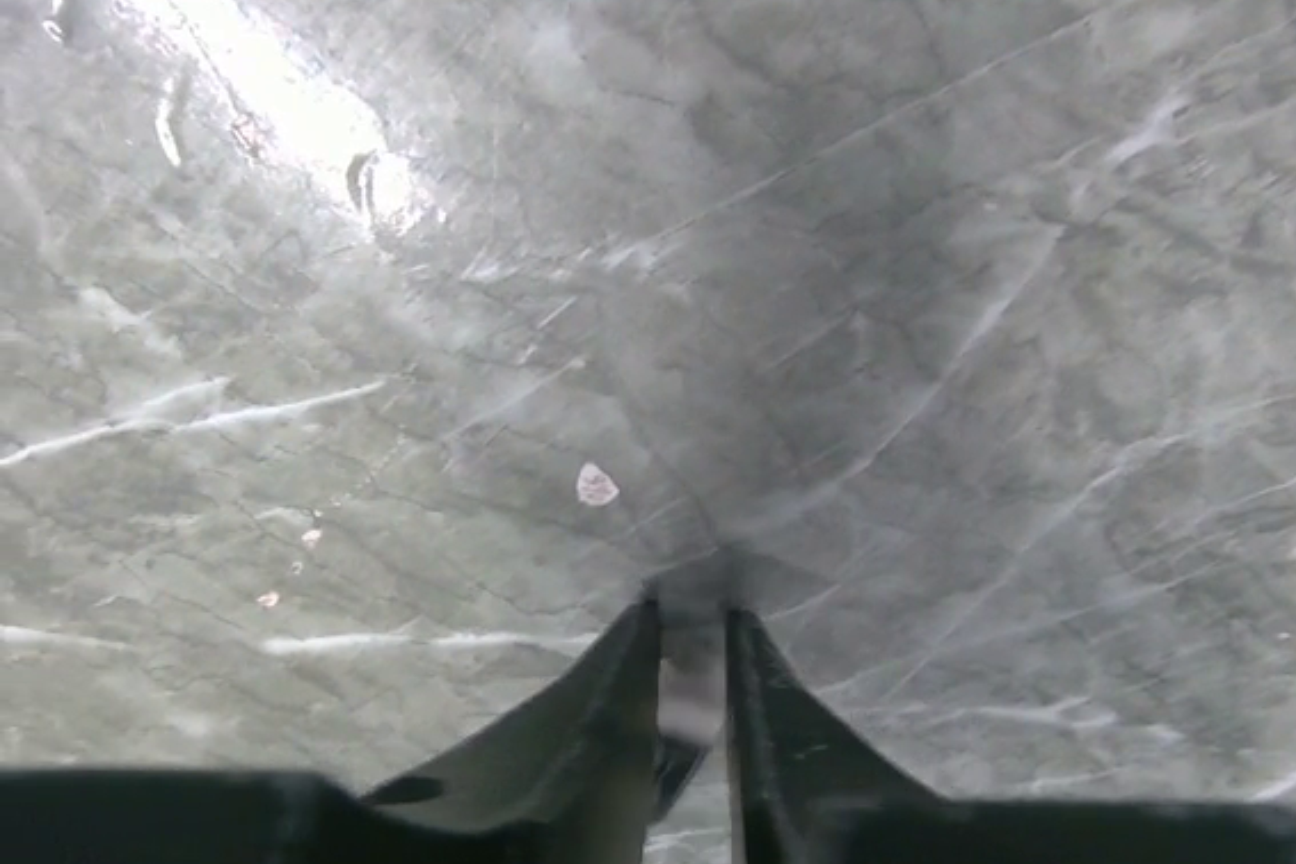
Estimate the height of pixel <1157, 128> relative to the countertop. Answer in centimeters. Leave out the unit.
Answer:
0.0
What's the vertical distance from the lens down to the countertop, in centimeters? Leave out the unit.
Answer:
11.7
